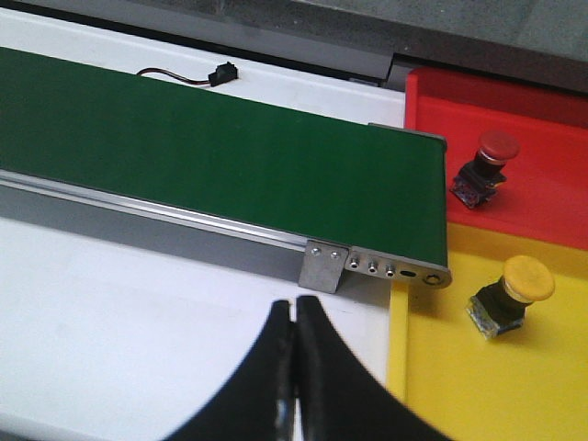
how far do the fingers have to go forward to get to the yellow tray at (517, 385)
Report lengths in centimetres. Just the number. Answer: 18.5
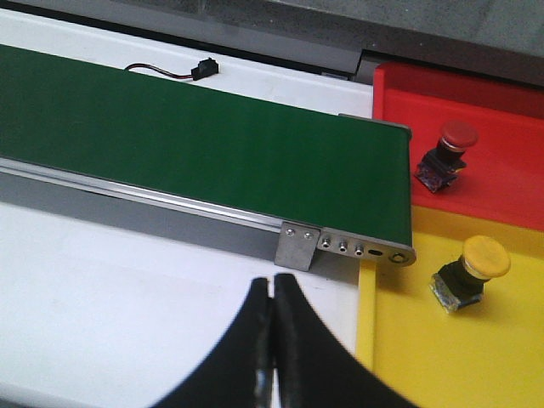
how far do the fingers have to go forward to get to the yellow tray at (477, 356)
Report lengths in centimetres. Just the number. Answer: 18.6
